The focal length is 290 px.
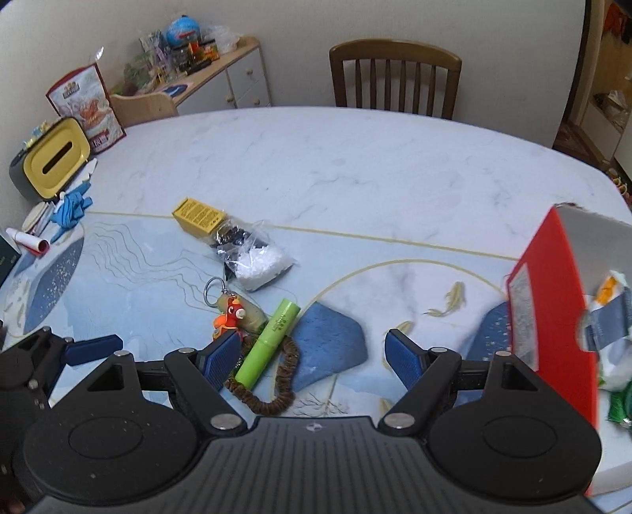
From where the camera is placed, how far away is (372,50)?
0.77 metres

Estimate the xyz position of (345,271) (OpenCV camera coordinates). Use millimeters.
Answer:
(30, 7, 284)

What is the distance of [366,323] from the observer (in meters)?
0.25

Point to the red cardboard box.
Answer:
(553,316)

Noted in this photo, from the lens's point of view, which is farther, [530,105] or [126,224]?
[530,105]

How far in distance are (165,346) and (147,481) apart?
25.2 centimetres

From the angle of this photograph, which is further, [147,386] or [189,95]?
[189,95]

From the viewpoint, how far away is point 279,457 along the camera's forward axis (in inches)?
1.82

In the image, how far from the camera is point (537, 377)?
6.5cm

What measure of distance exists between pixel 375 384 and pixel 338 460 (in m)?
0.19

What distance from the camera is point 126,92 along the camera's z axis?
62.5 centimetres

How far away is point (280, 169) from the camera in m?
0.39

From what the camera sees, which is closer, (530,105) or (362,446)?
(362,446)

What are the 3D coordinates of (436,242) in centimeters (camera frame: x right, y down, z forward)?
(12.9, -2.3, 29.2)

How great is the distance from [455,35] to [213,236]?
1070 millimetres

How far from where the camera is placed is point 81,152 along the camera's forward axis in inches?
19.40

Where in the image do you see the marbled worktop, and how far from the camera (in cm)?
(355,165), 37.9 cm

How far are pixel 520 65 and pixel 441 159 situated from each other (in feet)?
2.94

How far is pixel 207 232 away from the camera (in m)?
0.29
